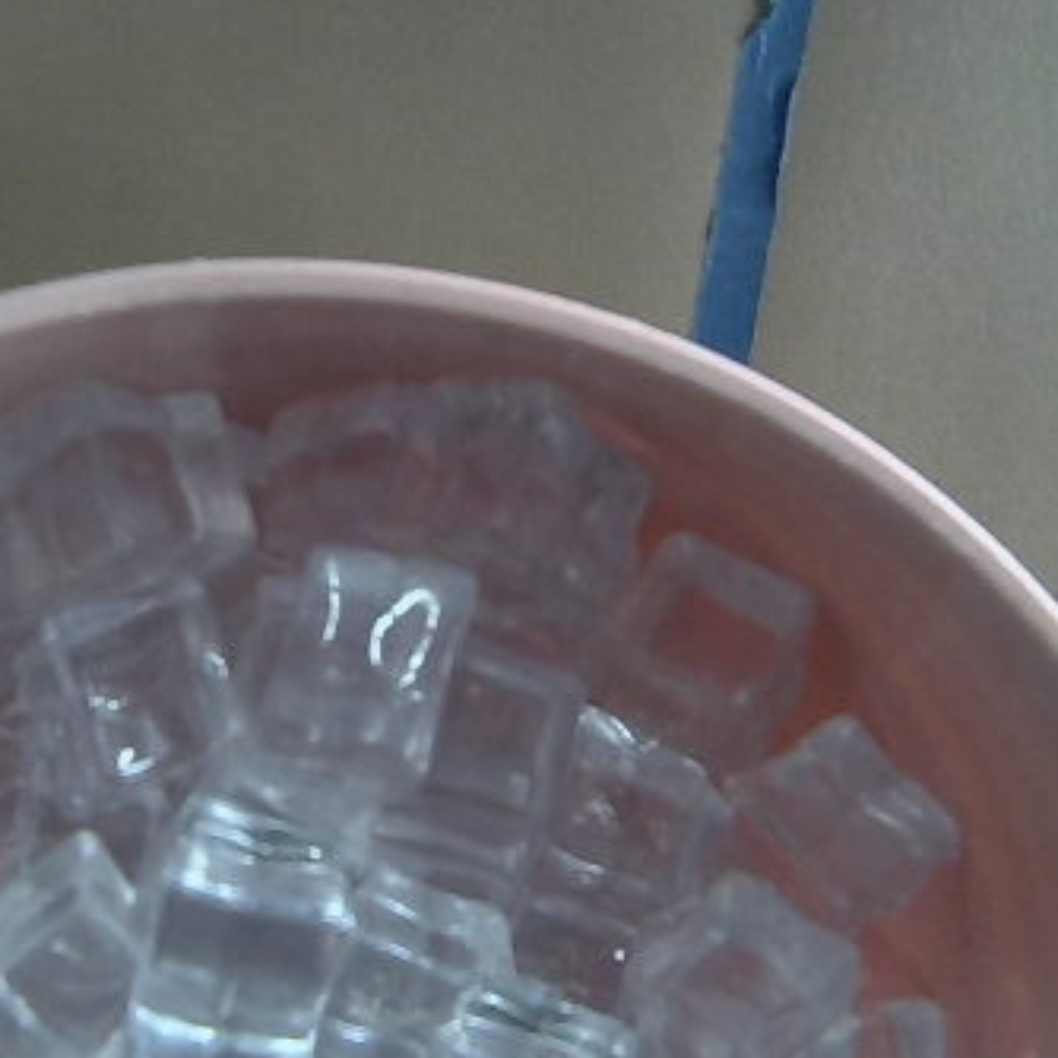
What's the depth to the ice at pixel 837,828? Somewhere near 194 mm.
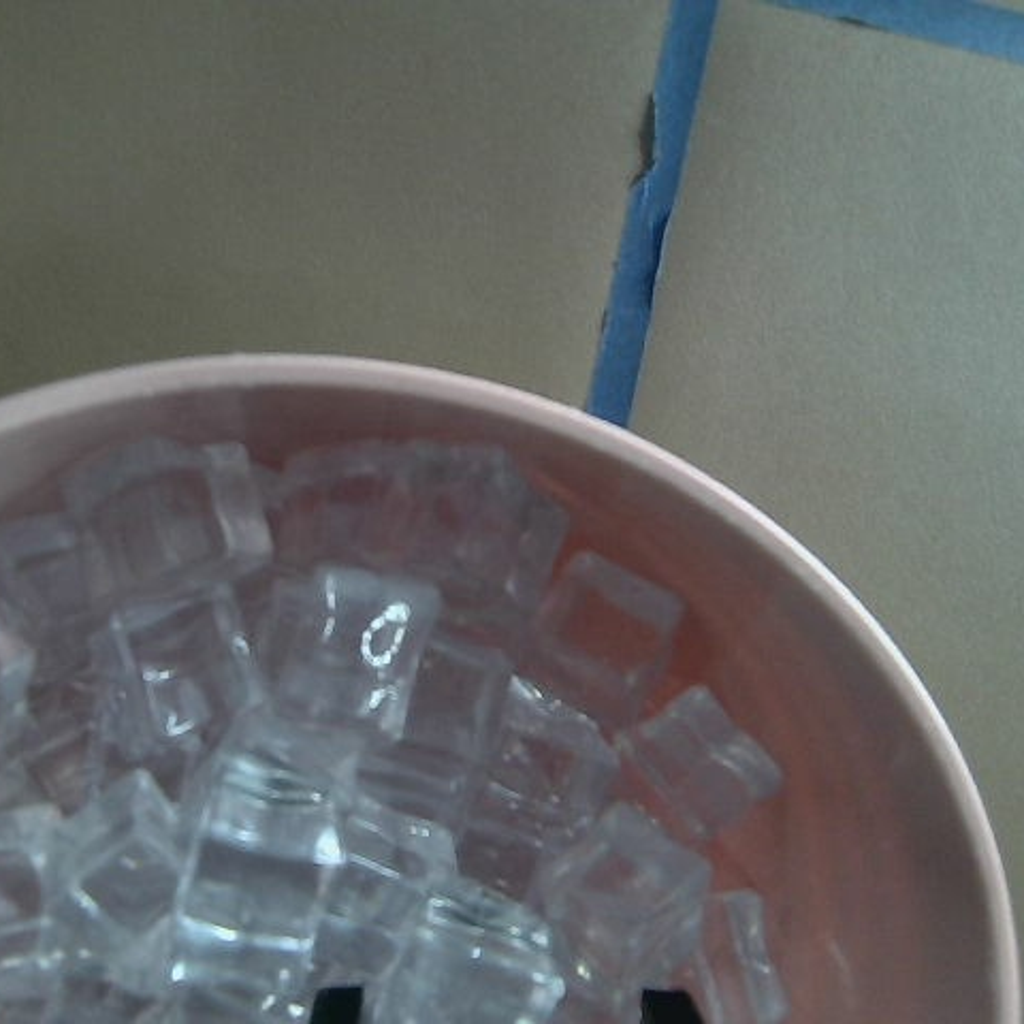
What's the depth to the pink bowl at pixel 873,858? Somewhere near 156 mm.
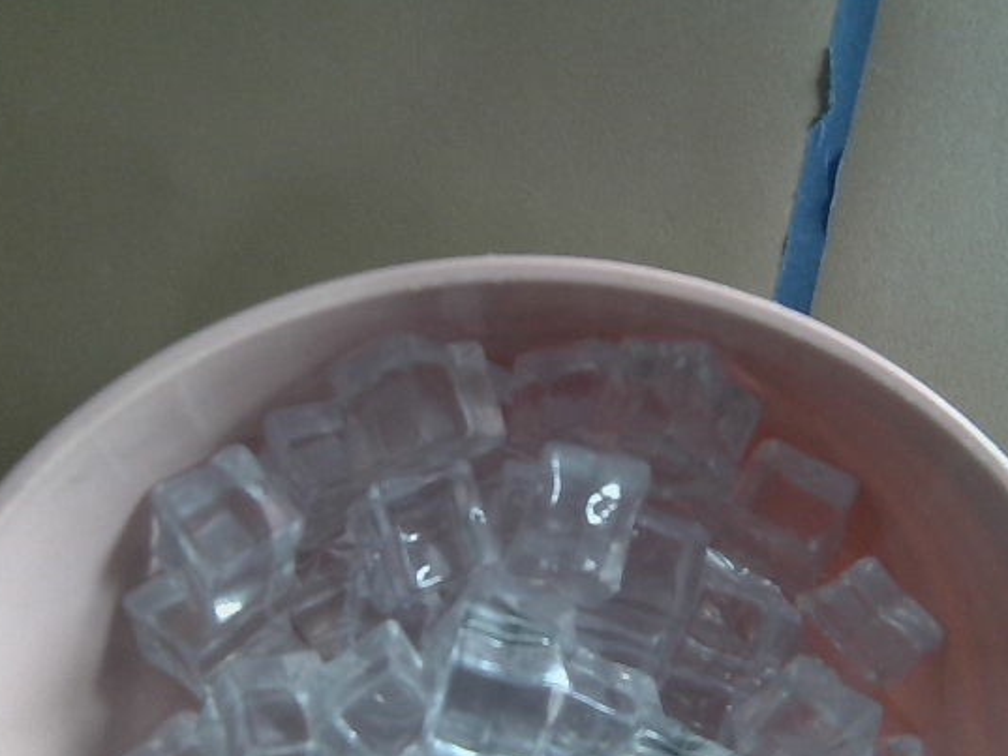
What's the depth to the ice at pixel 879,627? Somewhere near 182 mm.
